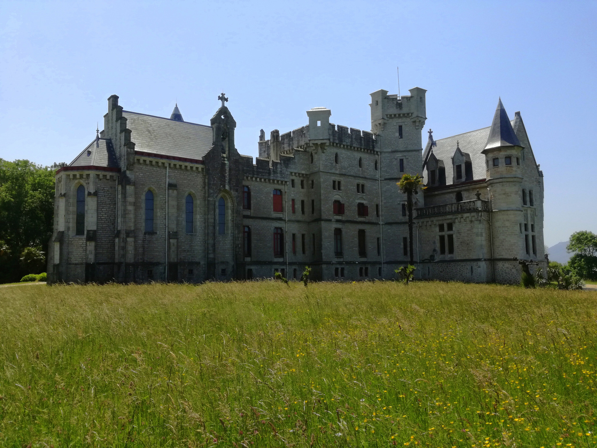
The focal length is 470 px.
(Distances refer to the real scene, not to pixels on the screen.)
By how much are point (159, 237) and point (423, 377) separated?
25.8 meters

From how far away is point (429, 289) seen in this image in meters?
20.0

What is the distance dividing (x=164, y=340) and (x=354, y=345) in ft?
11.6

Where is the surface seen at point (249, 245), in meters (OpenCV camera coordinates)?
(-3.72, 1.66, 35.94)

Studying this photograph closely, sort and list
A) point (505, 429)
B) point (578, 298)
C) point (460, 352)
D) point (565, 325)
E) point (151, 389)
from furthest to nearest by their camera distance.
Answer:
point (578, 298), point (565, 325), point (460, 352), point (151, 389), point (505, 429)

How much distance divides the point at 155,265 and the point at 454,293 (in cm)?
1904

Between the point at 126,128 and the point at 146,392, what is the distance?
26.5 m

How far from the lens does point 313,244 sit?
39750 millimetres

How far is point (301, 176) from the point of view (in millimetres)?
39875

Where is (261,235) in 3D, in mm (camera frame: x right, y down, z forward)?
(-2852, 886, 36594)

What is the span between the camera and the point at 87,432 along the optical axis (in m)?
4.93

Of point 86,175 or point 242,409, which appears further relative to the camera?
point 86,175

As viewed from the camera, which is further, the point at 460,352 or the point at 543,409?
the point at 460,352

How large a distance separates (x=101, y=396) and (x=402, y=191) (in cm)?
3416

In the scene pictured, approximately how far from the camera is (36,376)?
20.9ft

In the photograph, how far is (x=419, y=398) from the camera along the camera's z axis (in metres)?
5.82

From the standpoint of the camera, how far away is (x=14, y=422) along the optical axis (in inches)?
197

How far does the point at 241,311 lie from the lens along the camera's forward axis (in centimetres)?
1251

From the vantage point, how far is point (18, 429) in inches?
193

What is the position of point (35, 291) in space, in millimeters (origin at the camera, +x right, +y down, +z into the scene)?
(-11702, 2992, 20906)

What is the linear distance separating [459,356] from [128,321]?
6.81 metres

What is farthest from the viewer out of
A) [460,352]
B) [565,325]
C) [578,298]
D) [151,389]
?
[578,298]
